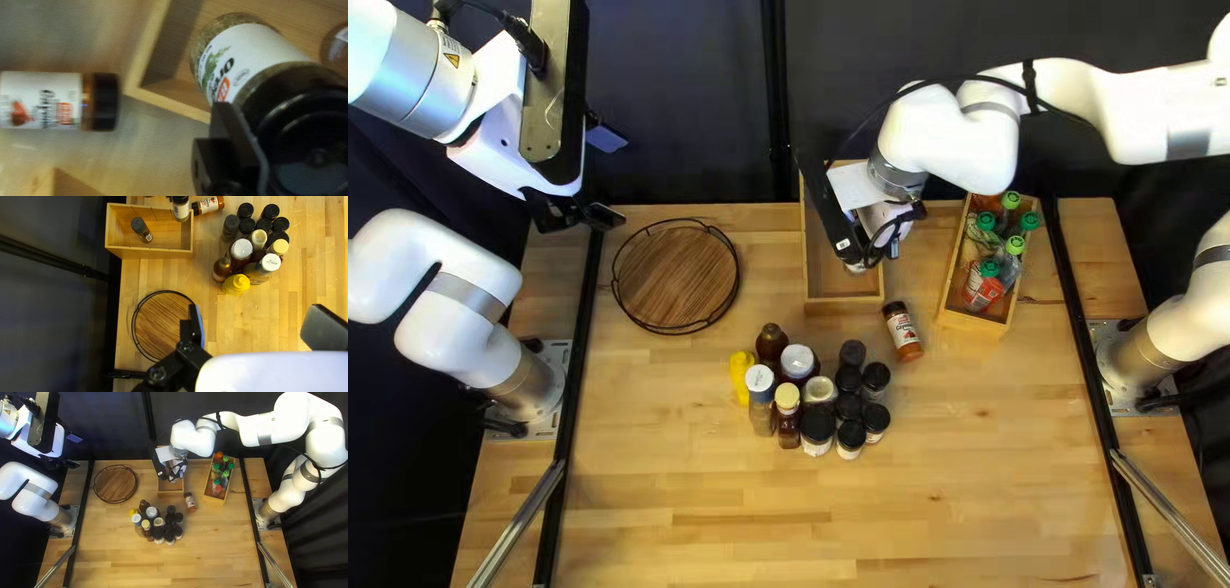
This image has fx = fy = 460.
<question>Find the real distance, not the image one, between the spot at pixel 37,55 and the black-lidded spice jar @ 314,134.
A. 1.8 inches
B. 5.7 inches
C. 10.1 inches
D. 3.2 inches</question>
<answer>C. 10.1 inches</answer>
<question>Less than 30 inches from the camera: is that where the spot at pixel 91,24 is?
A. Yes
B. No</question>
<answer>A. Yes</answer>
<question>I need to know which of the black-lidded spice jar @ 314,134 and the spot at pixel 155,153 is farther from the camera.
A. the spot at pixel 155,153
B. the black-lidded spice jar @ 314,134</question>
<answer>A. the spot at pixel 155,153</answer>
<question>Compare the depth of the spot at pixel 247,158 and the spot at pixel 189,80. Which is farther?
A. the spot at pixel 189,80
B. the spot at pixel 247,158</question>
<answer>A. the spot at pixel 189,80</answer>
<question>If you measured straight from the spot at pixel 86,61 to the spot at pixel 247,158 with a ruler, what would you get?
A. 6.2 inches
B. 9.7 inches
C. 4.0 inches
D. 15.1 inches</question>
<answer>B. 9.7 inches</answer>
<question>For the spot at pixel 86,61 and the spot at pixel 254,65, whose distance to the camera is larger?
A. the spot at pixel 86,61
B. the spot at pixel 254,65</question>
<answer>A. the spot at pixel 86,61</answer>
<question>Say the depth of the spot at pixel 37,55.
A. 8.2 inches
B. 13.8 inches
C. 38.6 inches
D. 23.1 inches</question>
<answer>B. 13.8 inches</answer>
